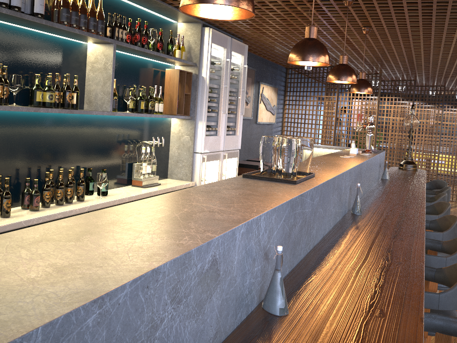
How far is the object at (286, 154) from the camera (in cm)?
244.0
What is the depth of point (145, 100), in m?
4.566
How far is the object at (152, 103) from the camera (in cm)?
457.6
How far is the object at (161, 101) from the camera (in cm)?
479.2
